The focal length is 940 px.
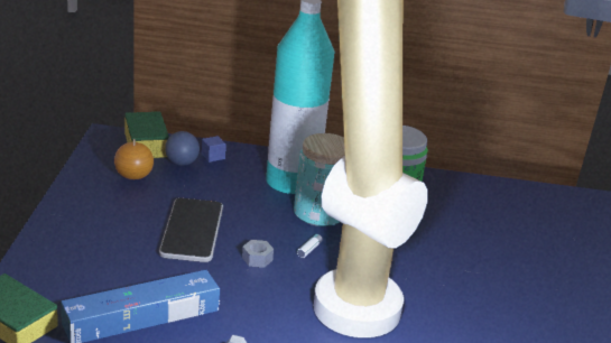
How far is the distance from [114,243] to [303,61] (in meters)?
0.39

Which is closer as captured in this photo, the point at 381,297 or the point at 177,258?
the point at 381,297

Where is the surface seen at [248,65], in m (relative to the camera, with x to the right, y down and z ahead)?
(-0.119, -0.220, 1.963)

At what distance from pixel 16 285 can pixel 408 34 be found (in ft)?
3.29

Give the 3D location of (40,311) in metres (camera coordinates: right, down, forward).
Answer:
(-0.328, 0.173, 1.153)

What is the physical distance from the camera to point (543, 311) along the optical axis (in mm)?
1316

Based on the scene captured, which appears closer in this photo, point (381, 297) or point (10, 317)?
point (10, 317)

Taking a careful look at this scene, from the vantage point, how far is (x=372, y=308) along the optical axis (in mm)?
1224

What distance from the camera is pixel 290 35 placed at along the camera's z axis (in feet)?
4.67

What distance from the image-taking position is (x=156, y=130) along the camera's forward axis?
158.7 cm

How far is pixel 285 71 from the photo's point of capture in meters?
1.44

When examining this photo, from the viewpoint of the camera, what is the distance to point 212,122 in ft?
6.68

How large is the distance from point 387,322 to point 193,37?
3.041 ft

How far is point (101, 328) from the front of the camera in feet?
3.82

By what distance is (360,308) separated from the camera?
4.007ft

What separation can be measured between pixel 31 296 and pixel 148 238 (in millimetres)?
238
